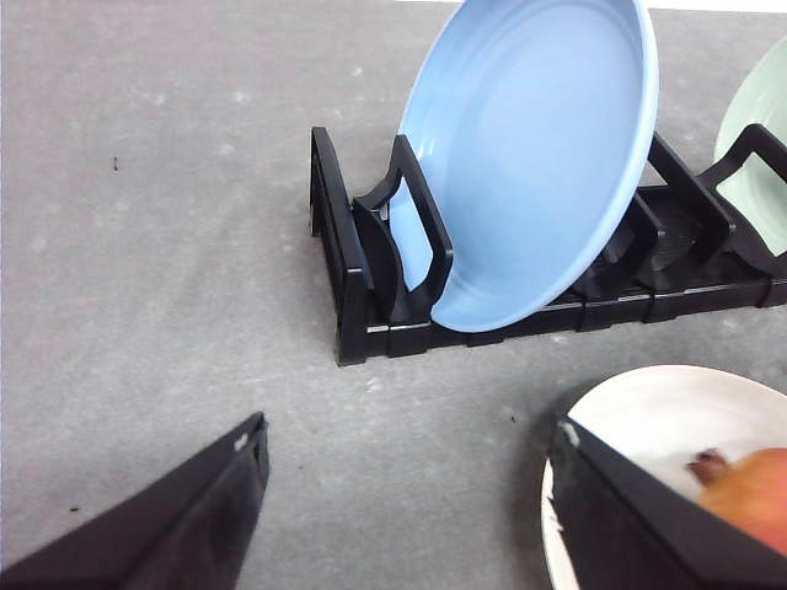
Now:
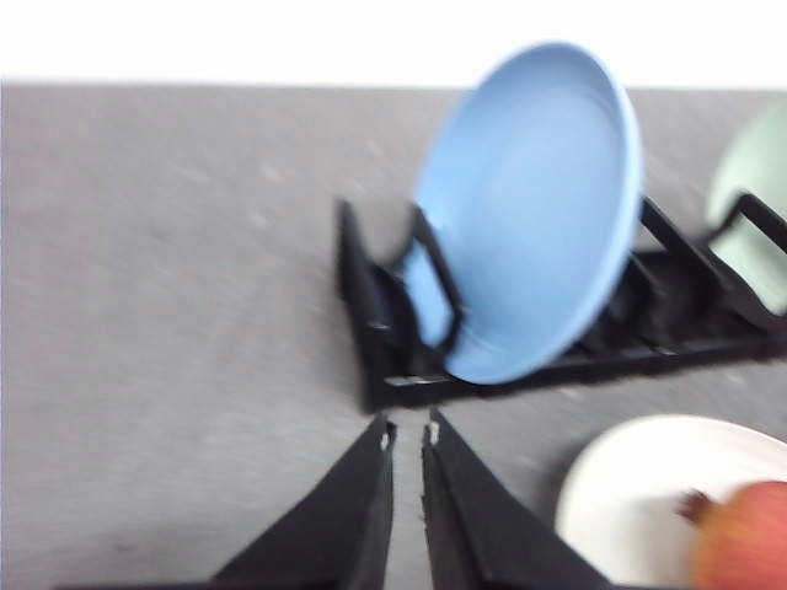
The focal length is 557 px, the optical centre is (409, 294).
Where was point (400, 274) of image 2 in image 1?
[381, 211]
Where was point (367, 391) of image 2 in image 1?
[343, 339]
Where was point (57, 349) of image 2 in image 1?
[0, 290]
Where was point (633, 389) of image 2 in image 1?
[627, 336]
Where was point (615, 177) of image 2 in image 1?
[627, 100]
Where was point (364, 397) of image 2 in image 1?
[339, 347]
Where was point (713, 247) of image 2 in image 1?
[718, 185]
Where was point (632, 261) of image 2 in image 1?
[634, 196]
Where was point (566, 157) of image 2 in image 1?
[569, 78]
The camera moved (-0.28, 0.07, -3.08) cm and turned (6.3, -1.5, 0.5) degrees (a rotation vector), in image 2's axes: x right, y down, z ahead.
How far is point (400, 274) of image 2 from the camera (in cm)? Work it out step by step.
Same point in image 1: (381, 211)
Lens distortion: small
Without the rotation = (381, 211) rotated by (-6.3, 1.5, -0.5) degrees = (395, 273)
Parallax in x = 395 - 400 = -5 px, too small to triangulate
Estimated depth ≈ 41.1 cm
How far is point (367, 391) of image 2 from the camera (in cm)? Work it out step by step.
Same point in image 1: (343, 339)
Lens distortion: small
Without the rotation = (343, 339) rotated by (-6.3, 1.5, -0.5) degrees = (358, 402)
Parallax in y = 402 - 391 = 11 px
Pixels from centre = 402 - 294 = 108 px
Depth = (focal length · move down - pixels from centre · move ahead) / parallax = (557 · 0.07 - 108 · (-3.08)) / 11 = (38.99 - (-332.64)) / 11 = 371.63 / 11 = 33.8 cm
